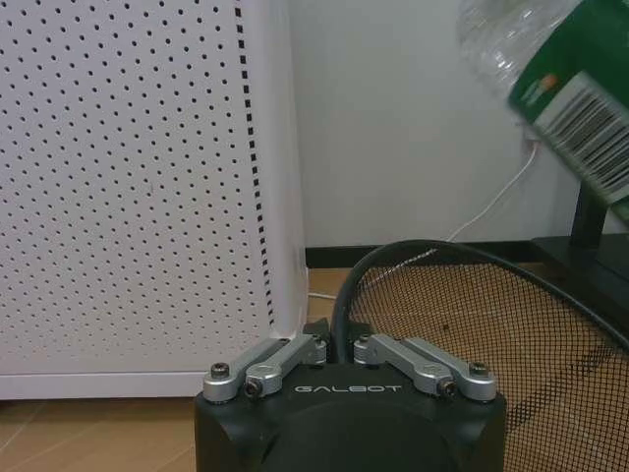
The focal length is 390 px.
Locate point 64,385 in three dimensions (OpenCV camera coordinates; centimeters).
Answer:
(-35.0, 20.2, 54.1)

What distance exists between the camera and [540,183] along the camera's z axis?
92.7 centimetres

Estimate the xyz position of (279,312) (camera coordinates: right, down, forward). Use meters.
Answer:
(-0.045, 0.091, 0.502)

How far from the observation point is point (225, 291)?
478 millimetres

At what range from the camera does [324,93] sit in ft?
2.888

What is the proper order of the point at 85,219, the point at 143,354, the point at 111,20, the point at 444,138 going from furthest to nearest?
the point at 444,138
the point at 143,354
the point at 85,219
the point at 111,20

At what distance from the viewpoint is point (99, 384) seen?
538 mm

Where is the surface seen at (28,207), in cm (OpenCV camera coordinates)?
(-33.2, -4.0, 44.7)

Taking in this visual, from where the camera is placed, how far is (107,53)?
0.384 m

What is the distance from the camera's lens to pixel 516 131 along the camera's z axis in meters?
0.885

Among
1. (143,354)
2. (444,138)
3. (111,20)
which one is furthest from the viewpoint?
(444,138)

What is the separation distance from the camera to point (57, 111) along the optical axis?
40.6cm

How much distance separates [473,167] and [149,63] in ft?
2.514

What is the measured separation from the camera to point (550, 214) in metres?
0.953

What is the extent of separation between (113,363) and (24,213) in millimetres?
221

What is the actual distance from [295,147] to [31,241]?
0.382m

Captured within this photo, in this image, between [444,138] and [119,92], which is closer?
[119,92]

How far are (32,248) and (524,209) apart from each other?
0.994m

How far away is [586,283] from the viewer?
717 mm

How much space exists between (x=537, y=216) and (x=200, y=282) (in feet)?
2.805

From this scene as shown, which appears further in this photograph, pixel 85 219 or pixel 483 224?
pixel 483 224

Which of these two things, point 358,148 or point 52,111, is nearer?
point 52,111

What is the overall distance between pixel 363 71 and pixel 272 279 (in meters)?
0.592
